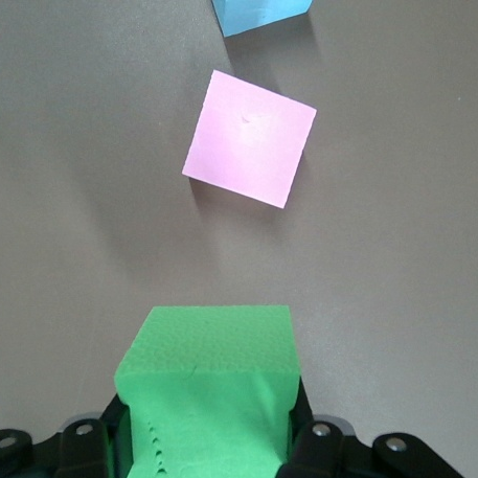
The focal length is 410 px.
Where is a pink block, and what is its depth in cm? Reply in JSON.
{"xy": [251, 133], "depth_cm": 23.0}
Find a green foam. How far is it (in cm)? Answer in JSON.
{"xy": [207, 377], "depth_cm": 12.4}
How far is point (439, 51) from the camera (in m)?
0.286
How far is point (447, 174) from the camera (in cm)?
30.0
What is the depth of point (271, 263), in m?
0.304
